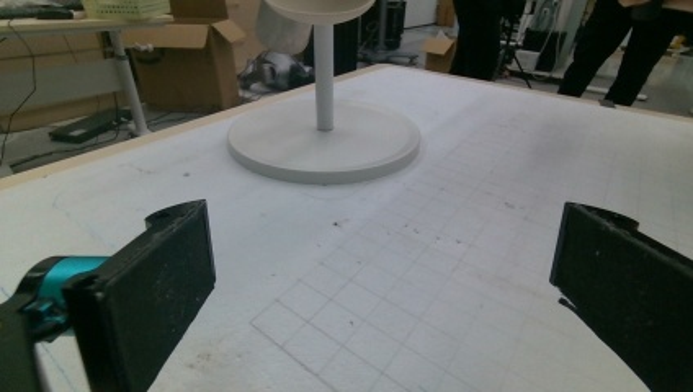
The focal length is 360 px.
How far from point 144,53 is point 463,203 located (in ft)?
7.430

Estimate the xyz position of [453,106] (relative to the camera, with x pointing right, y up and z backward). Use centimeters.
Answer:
(15.4, 12.8, -51.0)

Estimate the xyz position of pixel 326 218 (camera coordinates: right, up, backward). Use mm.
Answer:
(-16, -17, -273)

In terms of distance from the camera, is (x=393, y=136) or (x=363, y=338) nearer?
(x=363, y=338)

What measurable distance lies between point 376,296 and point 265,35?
252mm

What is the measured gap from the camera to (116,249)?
23.4 cm

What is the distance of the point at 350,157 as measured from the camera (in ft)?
1.100

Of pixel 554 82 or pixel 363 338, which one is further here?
pixel 554 82

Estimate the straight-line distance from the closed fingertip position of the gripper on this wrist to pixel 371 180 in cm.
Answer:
21.2

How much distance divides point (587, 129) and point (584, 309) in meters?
0.468

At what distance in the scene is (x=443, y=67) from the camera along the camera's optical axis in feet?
8.874

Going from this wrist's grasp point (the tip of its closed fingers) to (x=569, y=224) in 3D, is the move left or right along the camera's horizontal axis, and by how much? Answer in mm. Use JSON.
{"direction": "right", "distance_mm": 44}

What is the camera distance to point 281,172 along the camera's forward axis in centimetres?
31.6

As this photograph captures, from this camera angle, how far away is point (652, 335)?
62 mm

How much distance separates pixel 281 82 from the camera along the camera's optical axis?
2.502 m

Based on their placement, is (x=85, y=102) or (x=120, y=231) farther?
(x=85, y=102)

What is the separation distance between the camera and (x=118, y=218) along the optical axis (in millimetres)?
265

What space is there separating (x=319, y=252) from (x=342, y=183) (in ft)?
0.302

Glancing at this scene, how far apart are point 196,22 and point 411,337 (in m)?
2.412

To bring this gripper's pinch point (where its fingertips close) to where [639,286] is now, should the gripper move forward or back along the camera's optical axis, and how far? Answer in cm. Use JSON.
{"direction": "back", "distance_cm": 4.9}

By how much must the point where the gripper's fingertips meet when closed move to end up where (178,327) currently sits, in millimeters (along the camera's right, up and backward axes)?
(-45, -21, 38)

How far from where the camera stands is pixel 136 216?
26.8cm

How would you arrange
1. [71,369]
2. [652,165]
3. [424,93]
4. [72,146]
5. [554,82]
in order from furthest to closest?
[554,82] > [72,146] > [424,93] > [652,165] > [71,369]

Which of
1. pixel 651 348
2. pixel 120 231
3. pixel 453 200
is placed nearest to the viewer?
pixel 651 348

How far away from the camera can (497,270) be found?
229 millimetres

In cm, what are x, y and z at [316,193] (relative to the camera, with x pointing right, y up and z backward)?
(-2.6, 0.2, -30.2)

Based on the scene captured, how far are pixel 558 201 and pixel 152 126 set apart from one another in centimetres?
217.2
